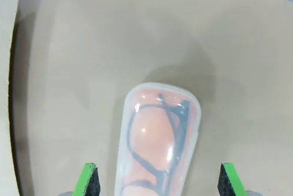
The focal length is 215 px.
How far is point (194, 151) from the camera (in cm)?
20.0
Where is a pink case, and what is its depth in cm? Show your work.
Pixel: (159, 146)
Endpoints: (117, 157), (187, 169)
Size in pixels = sqrt((187 - 117)^2 + (169 - 157)^2) = 71 px
True size: about 7.0 cm
Distance from the camera = focal length * true size / size in pixels = 215 * 7.0 / 71 = 21.2 cm
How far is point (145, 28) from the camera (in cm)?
17.0
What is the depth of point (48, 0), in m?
0.16
